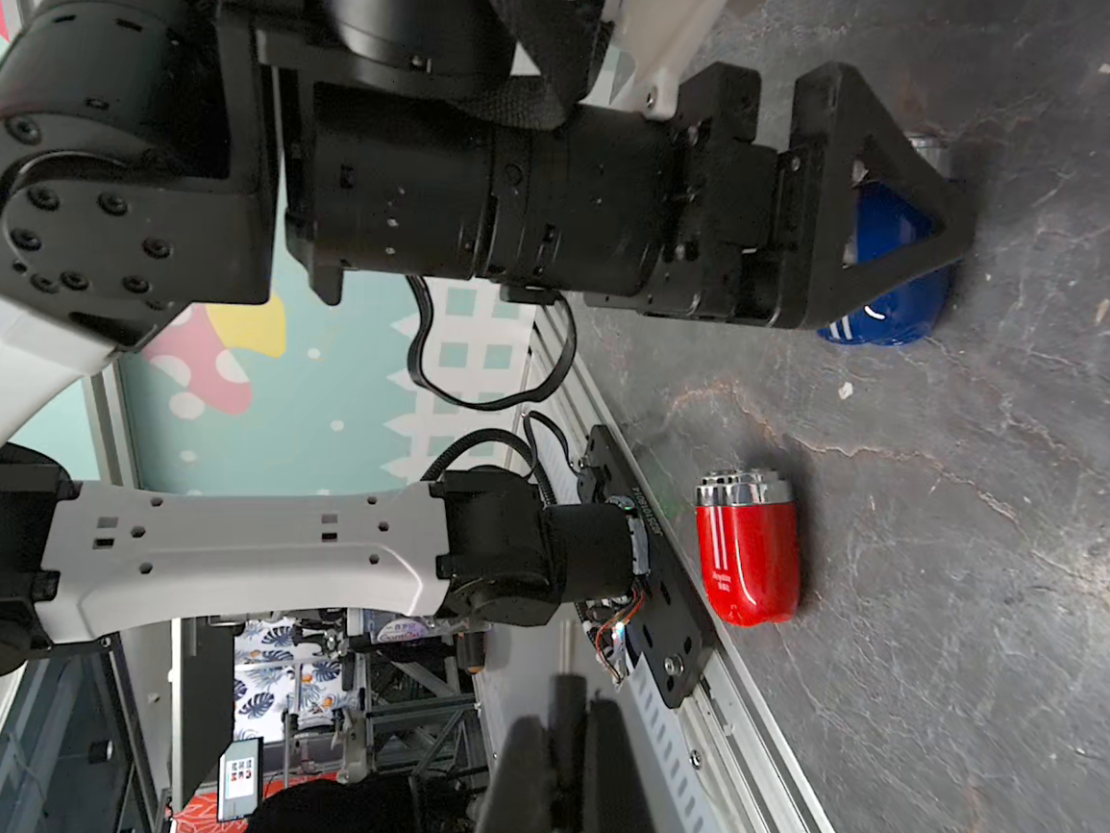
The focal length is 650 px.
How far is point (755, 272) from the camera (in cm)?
19.2
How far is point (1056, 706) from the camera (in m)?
0.201
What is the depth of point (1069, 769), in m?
0.197
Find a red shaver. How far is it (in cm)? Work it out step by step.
Position in the image: (747, 502)
Edge pixels: (701, 550), (798, 543)
Apparent span = √((798 - 701)² + (550 - 543)²) = 97 px
Actual span ≈ 4.5 cm
Depth = focal length · actual span / apparent span = 650 · 4.5 / 97 = 30.2 cm
